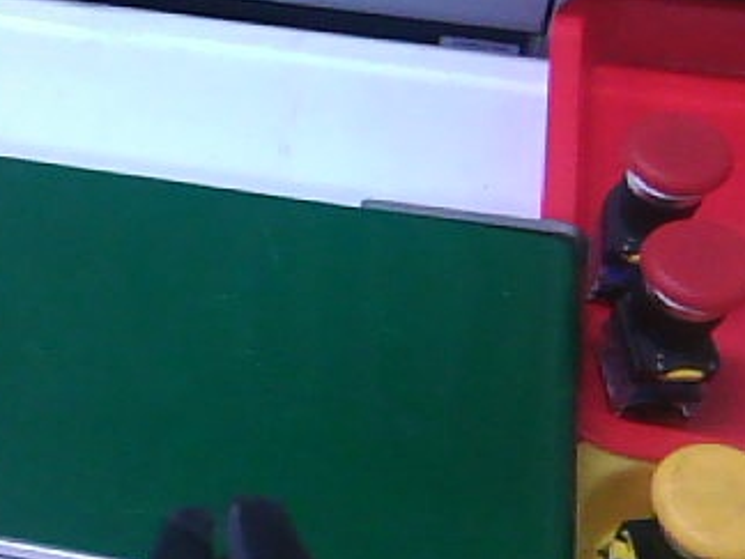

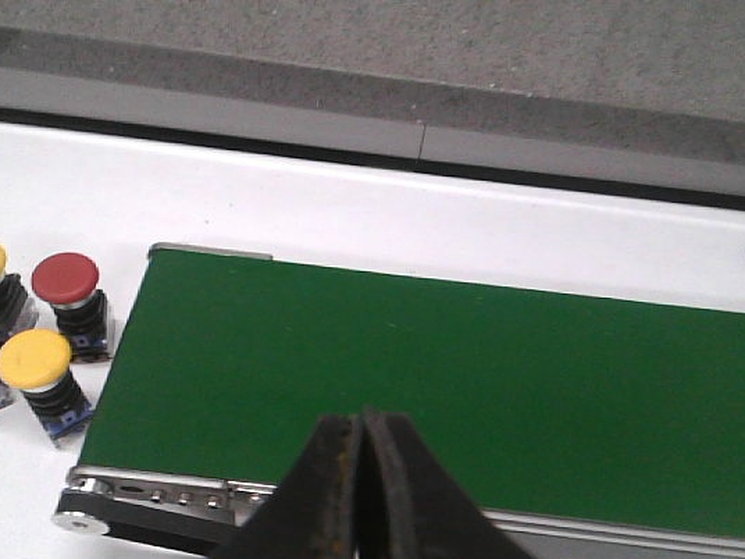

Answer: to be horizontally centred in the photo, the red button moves right.
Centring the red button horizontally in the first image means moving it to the left.
